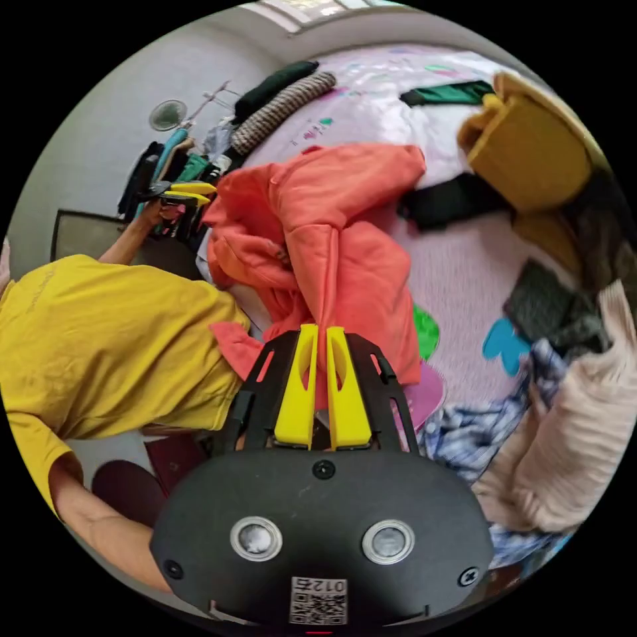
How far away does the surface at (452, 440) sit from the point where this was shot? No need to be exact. ~0.22 meters
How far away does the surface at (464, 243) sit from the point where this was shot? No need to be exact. ~0.27 meters
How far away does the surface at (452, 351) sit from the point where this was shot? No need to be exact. ~0.28 meters
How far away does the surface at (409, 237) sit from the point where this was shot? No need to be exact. ~0.32 meters
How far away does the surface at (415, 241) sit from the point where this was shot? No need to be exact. ~0.31 meters
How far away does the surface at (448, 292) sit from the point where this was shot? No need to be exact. ~0.29 meters
